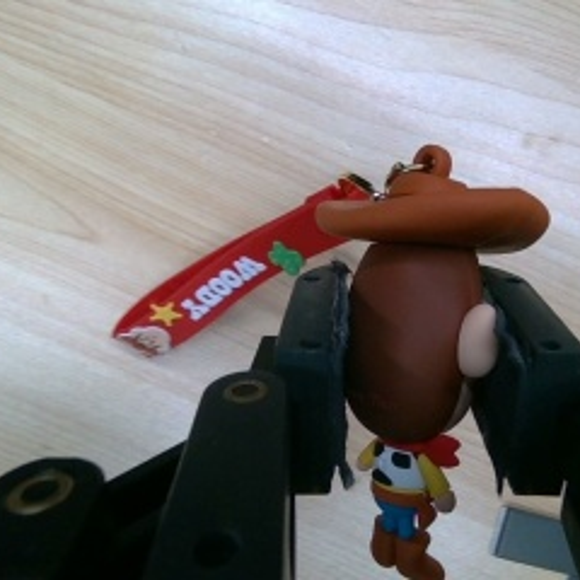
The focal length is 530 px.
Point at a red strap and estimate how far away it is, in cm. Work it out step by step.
Position in the image: (182, 308)
Endpoints: (227, 243), (253, 286)
Size in the image = sqrt((253 - 227)**2 + (286 - 243)**2) = 50 px
Actual size ~ 1.8 cm
Depth = focal length * actual size / size in the image = 530 * 1.8 / 50 = 19.1 cm
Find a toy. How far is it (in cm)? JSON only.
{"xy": [433, 221], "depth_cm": 8.8}
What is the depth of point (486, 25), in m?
0.21
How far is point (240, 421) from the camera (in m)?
0.07
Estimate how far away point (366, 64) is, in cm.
20.7
